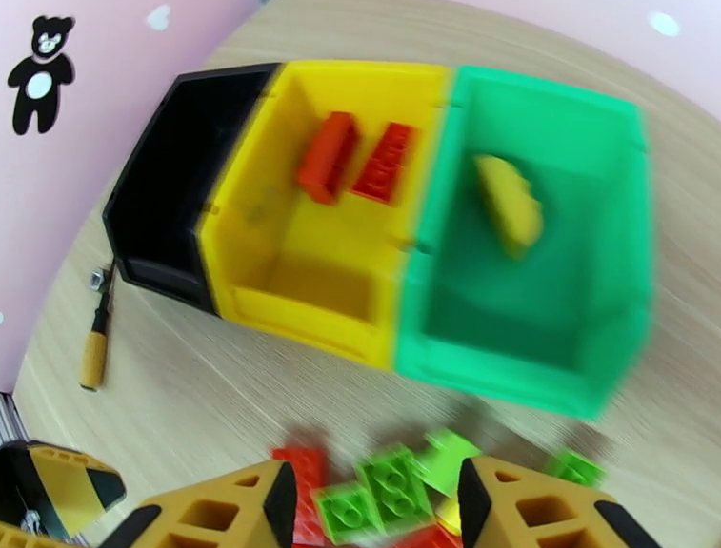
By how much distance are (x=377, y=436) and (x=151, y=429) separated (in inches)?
7.52

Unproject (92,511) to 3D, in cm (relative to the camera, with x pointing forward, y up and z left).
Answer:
(15.4, -13.5, 15.5)

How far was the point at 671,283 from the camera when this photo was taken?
8.37 inches

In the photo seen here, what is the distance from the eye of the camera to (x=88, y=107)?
1.194ft

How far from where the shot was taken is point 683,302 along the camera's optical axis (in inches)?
8.11

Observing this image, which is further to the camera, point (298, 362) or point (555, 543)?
point (298, 362)

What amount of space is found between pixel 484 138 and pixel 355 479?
0.788 ft

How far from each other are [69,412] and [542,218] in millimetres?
471

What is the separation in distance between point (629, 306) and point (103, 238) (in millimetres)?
460

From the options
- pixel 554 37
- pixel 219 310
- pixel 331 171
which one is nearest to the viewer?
pixel 219 310

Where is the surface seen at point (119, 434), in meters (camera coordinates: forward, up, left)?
(0.286, -0.142, 0.217)

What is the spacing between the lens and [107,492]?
163 millimetres

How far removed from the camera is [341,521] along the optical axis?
0.206m

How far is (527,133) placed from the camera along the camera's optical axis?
0.235 metres

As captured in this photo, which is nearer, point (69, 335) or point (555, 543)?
point (555, 543)

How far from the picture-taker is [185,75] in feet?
0.948

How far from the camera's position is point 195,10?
40.8cm

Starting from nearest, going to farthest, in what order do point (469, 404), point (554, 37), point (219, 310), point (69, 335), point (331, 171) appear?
point (469, 404)
point (219, 310)
point (331, 171)
point (554, 37)
point (69, 335)

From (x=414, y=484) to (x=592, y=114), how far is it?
0.789ft

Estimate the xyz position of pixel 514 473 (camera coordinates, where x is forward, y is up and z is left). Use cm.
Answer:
(7.5, -4.4, -3.4)

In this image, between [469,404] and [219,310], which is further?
[219,310]

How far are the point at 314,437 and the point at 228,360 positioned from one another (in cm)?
8.7

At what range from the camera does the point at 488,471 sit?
77mm
